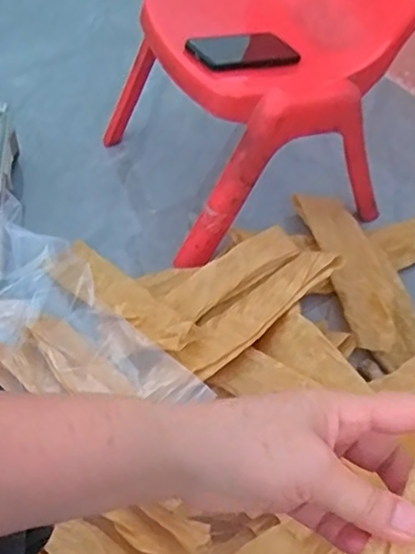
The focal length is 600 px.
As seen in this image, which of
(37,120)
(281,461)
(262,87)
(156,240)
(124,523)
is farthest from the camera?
(37,120)

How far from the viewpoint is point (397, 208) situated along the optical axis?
3.901 ft

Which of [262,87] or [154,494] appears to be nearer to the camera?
[154,494]

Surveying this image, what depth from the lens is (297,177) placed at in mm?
1178

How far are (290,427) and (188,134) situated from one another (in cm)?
106.1

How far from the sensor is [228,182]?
931 mm

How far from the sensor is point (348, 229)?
106.5cm

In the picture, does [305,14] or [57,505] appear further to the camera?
[305,14]

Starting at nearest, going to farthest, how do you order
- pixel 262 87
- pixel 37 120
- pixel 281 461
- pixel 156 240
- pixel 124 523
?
pixel 281 461, pixel 124 523, pixel 262 87, pixel 156 240, pixel 37 120

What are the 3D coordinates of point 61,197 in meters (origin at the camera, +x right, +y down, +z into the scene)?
(-0.268, -0.139, 1.097)

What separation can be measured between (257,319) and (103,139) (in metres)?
0.521

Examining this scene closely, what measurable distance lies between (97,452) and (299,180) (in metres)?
0.971

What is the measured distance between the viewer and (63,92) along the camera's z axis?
4.290ft

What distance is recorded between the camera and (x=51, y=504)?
0.879 feet

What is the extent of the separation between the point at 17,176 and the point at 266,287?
0.516m

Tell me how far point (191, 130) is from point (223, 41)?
34.5 centimetres

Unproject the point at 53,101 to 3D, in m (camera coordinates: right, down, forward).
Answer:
(-0.324, -0.352, 1.279)

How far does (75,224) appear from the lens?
1057 mm

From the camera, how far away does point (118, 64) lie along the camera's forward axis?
1383 millimetres

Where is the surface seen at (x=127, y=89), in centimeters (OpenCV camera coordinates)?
(-15.2, -32.4, 113.9)

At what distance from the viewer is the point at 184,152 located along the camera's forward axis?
124.0 cm

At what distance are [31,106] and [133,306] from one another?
0.579 m

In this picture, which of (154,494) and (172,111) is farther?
(172,111)
